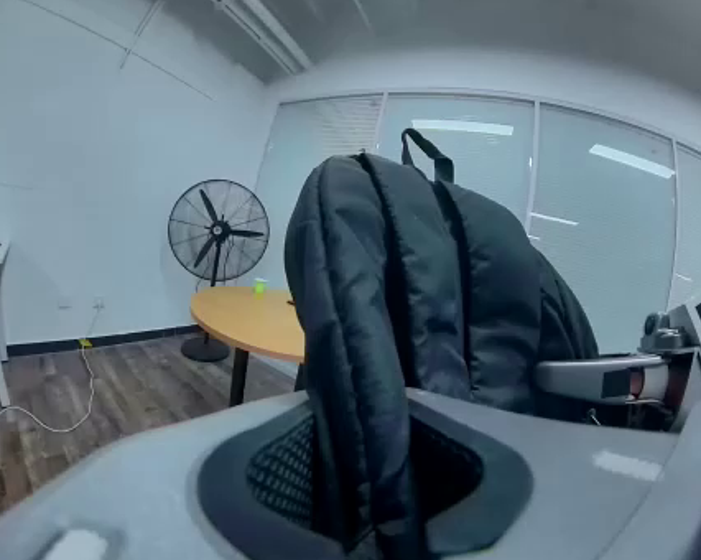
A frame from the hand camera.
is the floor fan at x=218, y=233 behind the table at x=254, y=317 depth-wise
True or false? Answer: True
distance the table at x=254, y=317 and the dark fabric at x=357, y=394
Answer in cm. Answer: 101.7 centimetres
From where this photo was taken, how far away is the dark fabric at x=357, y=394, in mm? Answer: 90 millimetres
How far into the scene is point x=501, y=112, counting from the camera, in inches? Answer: 51.0 inches
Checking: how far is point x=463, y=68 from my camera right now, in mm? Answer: 1355 millimetres
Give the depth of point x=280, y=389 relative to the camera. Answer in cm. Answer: 173.7 centimetres
